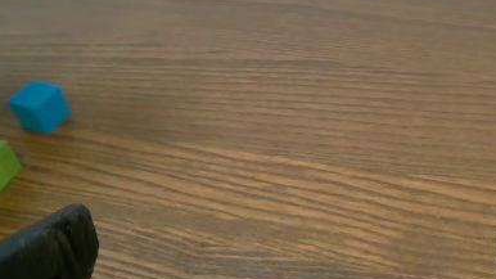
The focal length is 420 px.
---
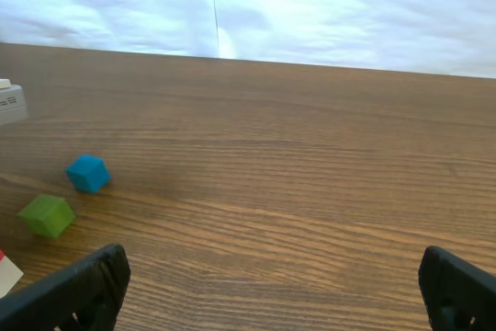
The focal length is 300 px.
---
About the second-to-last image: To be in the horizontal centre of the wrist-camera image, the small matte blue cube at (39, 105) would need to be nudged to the right.
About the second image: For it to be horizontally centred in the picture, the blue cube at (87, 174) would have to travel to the right.
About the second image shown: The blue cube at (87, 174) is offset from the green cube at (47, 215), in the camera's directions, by 1 cm right, 4 cm up and 4 cm forward.
